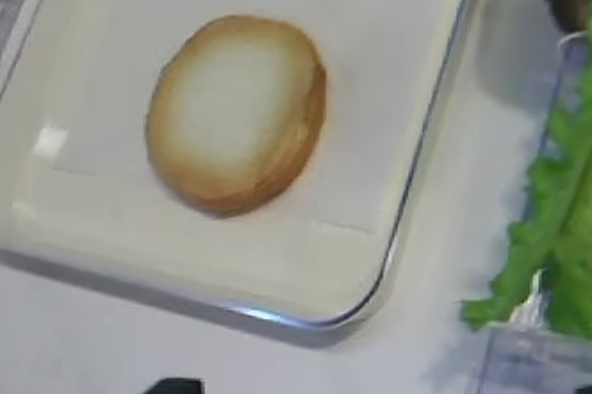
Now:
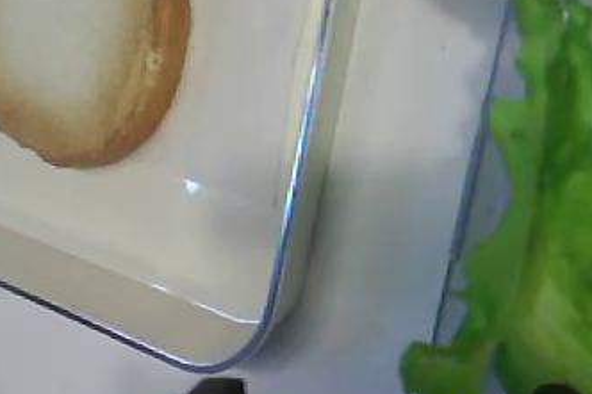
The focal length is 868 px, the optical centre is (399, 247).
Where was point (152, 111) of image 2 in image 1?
[290, 170]
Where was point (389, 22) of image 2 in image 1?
[468, 112]
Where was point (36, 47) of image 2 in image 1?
[211, 127]
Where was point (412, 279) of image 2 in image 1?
[477, 273]
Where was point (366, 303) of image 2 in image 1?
[440, 294]
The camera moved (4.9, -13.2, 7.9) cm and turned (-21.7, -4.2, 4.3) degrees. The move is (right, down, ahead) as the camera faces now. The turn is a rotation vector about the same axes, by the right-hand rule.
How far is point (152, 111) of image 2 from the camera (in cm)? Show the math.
Same point in image 1: (290, 170)
Lens distortion: small
Without the rotation = (290, 170) rotated by (21.7, 4.2, -4.3) degrees = (327, -181)
Shift in y = -181 - 111 = -292 px
Pixels from centre = -181 - 247 = -428 px
Depth = (focal length × move down - pixels from centre × move ahead) / shift = (868 × (-13.2) - (-428) × 7.9) / (-292) = (-11457.6 - (-3381.2)) / (-292) = -8076.4 / (-292) = 27.7 cm
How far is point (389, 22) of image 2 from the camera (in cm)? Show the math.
Same point in image 1: (468, 112)
Lens distortion: small
Without the rotation = (468, 112) rotated by (21.7, 4.2, -4.3) degrees = (523, -277)
Shift in y = -277 - 22 = -299 px
Pixels from centre = -277 - 247 = -524 px
Depth = (focal length × move down - pixels from centre × move ahead) / shift = (868 × (-13.2) - (-524) × 7.9) / (-299) = (-11457.6 - (-4139.6)) / (-299) = -7318 / (-299) = 24.5 cm
